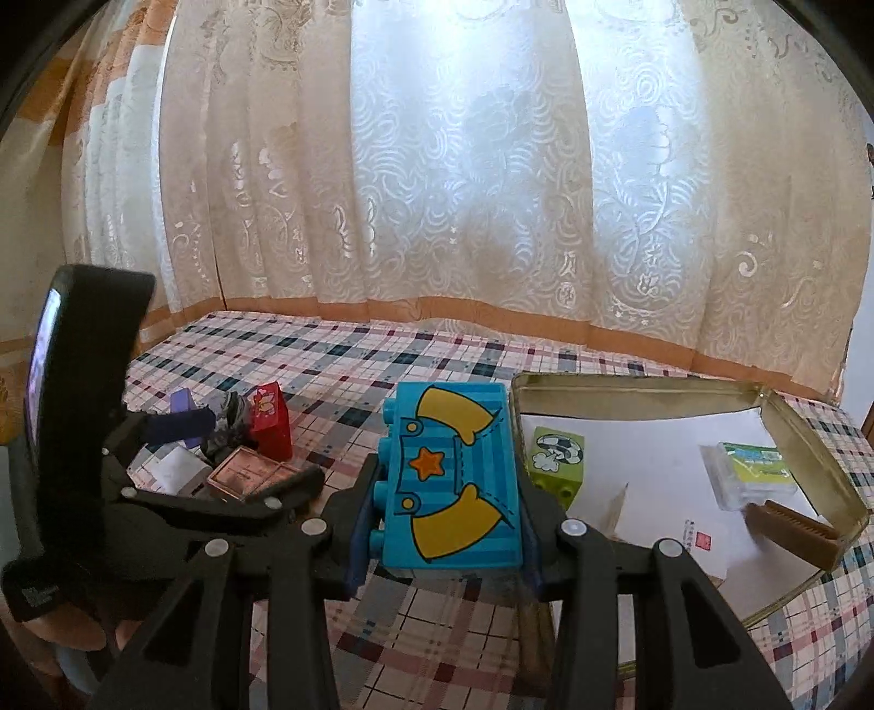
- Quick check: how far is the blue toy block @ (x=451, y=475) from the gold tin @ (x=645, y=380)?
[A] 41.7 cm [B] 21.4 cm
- B
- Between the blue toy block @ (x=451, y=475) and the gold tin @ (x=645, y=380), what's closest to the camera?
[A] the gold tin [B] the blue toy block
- B
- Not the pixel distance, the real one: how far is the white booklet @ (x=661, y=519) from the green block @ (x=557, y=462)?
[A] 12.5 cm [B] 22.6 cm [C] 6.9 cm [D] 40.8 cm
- C
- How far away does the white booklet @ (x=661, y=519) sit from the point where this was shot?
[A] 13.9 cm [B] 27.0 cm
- A
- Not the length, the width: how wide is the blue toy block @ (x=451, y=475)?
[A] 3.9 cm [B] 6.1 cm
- A
